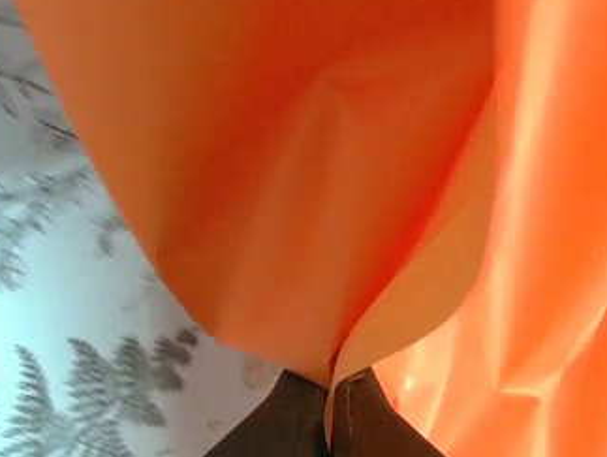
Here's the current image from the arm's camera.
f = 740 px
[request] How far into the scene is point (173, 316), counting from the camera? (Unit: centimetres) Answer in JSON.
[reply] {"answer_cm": 19.7}
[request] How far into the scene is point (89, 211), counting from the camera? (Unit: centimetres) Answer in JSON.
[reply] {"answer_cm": 16.6}
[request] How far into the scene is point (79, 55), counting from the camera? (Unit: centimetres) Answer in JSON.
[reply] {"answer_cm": 14.2}
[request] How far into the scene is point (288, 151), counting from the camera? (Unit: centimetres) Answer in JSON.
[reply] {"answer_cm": 13.6}
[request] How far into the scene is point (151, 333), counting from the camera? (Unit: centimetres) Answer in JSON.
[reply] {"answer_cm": 19.4}
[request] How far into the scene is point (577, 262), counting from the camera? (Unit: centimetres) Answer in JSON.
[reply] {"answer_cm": 17.1}
